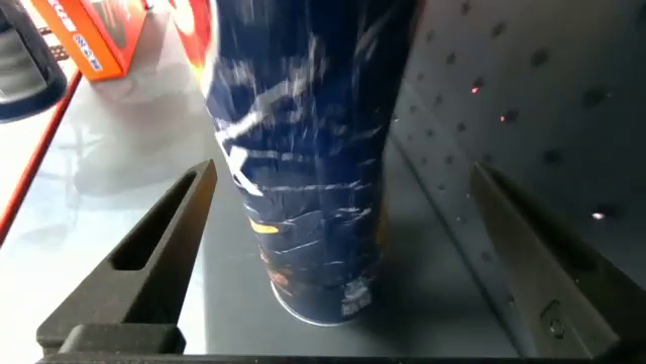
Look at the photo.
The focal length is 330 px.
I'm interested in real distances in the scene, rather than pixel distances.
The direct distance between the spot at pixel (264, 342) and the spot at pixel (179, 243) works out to 0.12 meters.
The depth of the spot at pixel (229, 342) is 0.19 meters.
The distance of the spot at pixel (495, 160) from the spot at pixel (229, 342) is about 0.17 meters.
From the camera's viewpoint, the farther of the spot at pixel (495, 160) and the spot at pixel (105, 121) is the spot at pixel (105, 121).
